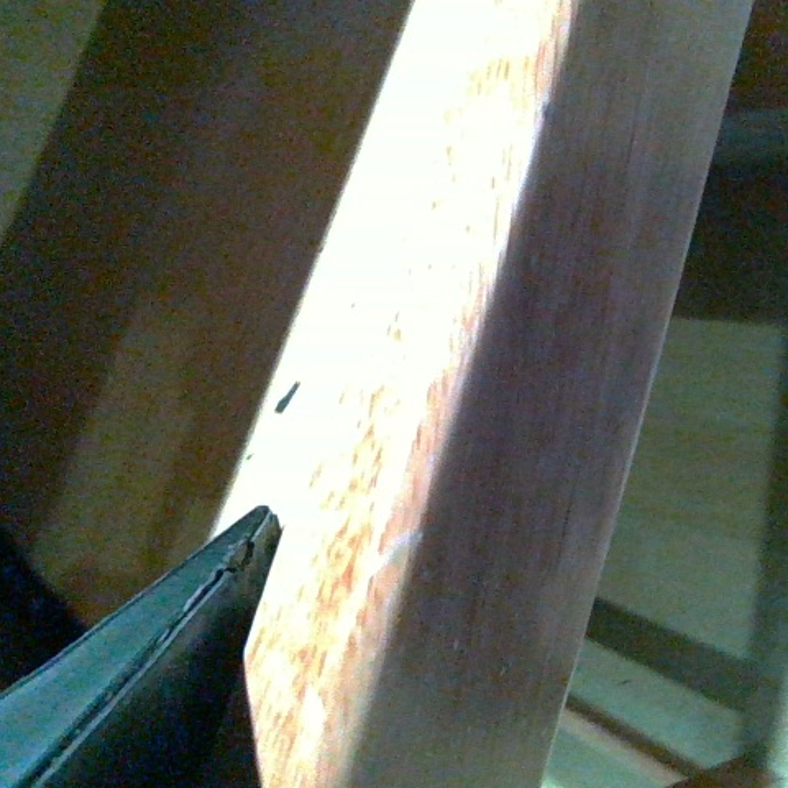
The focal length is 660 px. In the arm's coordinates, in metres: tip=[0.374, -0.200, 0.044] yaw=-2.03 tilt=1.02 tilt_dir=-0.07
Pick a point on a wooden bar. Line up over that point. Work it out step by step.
Wooden bar: pixel (509, 411)
Spot straight below the gripper: (549, 541)
Gap right in the image ≈ 0.007 m (measured parallel to the ground, though from here the point appears left of the landing spot)
Gap up in the image ≈ 0.011 m
Image right, in the arm's axes = (cos(yaw), sin(yaw)) = (cos(-2.03), sin(-2.03)) = (-0.443, -0.896)
Image up, in the arm's axes = (-sin(yaw), cos(yaw)) = (0.896, -0.443)
Move = gap right * image right + gap up * image up = 0.007 * (-0.443, -0.896) + 0.011 * (0.896, -0.443) = (0.007, -0.011) m
Target = tip + move = (0.374, -0.200) + (0.007, -0.011) = (0.381, -0.211) m
Length of the move = sqrt(0.007^2 + (-0.011)^2) = 0.013 m
Lined up before moving (within 0.02 m)? 0.013 < 0.02, so yes
